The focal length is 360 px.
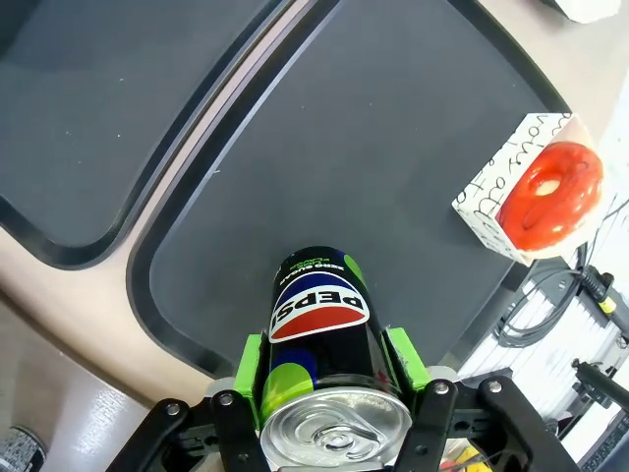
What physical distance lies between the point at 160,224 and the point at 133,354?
0.109m

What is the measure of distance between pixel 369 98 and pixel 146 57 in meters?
0.152

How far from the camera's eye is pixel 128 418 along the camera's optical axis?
0.832 ft

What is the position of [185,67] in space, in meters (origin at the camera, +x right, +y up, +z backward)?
(-0.084, 0.112, -0.202)

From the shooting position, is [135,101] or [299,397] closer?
[299,397]

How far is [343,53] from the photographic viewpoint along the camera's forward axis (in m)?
0.214

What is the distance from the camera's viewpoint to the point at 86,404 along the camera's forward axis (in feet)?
0.806

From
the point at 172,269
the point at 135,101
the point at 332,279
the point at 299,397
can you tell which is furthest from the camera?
the point at 172,269

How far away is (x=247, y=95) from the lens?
8.42 inches

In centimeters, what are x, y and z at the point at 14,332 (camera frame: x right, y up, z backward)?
(-25.9, -8.0, -22.1)

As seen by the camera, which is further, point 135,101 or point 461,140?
point 461,140

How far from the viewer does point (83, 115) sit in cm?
19.8

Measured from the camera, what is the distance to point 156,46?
0.641ft

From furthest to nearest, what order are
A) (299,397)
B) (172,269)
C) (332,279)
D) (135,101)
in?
(172,269) → (135,101) → (332,279) → (299,397)

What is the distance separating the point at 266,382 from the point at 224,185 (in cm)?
14.5

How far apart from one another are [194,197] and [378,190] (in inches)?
4.91

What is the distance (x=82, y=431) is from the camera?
252 mm

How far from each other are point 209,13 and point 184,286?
18.8 cm

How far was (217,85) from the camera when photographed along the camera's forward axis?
0.209 meters

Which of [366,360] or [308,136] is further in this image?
[308,136]

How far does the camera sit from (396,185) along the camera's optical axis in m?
0.242

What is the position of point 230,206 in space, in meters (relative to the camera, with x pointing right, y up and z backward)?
(-0.055, 0.022, -0.229)
